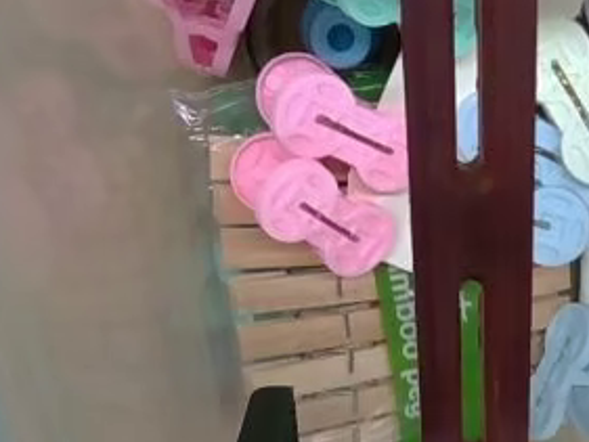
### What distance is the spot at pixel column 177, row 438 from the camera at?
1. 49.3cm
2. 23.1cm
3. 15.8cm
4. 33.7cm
4. 33.7cm

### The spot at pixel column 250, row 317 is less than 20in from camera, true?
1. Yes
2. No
1. Yes

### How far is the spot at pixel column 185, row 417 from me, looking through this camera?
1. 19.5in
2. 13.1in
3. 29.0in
2. 13.1in

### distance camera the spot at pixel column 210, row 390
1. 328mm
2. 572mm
1. 328mm

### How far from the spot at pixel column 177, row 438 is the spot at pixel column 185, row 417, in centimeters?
1.1cm

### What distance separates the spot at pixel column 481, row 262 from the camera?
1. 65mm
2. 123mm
2. 123mm

